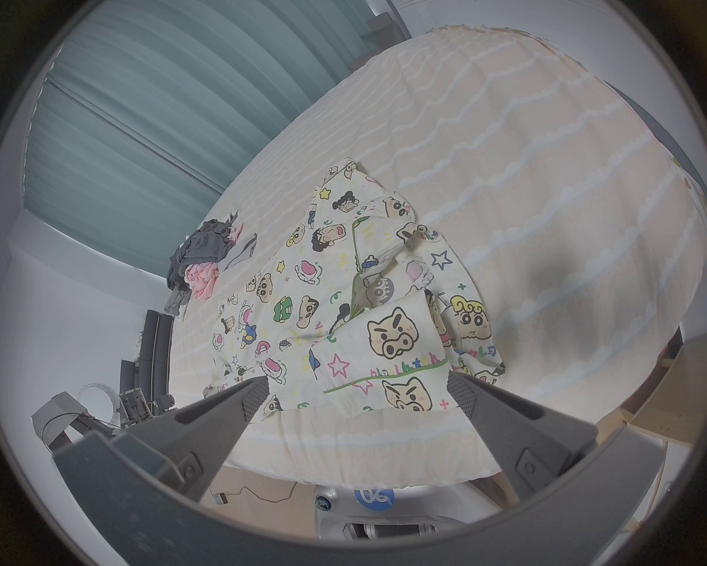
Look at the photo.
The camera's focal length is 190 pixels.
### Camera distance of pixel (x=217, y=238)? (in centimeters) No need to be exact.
59

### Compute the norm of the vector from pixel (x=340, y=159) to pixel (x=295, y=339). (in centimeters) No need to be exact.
40

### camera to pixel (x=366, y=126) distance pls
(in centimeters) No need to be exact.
40

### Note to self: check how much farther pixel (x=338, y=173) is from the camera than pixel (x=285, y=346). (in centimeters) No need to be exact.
7

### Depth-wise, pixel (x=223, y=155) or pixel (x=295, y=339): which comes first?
pixel (x=295, y=339)

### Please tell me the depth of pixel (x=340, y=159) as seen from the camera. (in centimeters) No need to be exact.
40

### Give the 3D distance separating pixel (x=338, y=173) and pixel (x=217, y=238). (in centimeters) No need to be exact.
54

